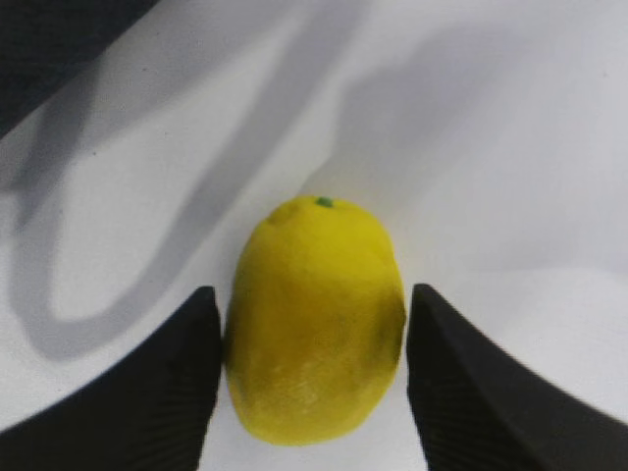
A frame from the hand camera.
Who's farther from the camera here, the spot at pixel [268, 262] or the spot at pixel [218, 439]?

The spot at pixel [218, 439]

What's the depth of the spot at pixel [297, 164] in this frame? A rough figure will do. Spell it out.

Sixteen centimetres

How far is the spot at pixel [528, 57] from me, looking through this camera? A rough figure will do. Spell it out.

Fourteen centimetres

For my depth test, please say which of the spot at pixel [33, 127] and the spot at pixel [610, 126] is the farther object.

The spot at pixel [33, 127]

